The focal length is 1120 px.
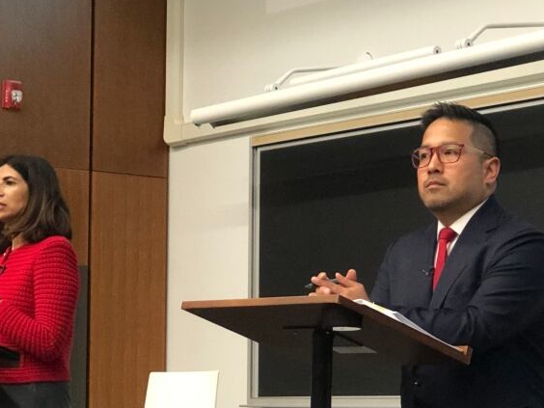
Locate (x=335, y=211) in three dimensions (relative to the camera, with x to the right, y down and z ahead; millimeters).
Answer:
(319, 39, 5676)

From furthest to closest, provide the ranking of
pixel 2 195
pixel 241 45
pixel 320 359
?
pixel 241 45
pixel 2 195
pixel 320 359

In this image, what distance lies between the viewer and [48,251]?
134 inches

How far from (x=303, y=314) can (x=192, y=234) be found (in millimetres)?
3949

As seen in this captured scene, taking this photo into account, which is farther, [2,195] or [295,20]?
[295,20]

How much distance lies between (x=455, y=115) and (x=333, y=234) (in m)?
2.45

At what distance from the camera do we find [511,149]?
16.3ft

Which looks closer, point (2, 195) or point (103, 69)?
point (2, 195)

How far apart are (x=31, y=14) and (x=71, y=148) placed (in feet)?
2.53

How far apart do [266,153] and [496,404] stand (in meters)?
3.37

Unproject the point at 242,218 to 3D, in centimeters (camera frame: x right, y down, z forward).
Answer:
(-16, 8, 616)

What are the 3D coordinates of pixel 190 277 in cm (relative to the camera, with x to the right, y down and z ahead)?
(-47, 42, 646)

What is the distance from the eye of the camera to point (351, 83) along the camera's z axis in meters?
5.35

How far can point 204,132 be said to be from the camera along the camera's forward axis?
21.0 ft

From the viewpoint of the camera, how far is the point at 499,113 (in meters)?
5.01

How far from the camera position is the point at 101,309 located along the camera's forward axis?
629 cm

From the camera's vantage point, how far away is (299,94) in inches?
220

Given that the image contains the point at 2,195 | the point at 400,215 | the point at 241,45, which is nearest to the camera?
the point at 2,195

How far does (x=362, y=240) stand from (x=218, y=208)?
43.3 inches

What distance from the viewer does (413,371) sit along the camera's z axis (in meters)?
2.99

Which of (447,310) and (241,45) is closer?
(447,310)

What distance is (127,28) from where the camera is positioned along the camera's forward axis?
6584 mm

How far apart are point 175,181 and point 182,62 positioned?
0.73 meters
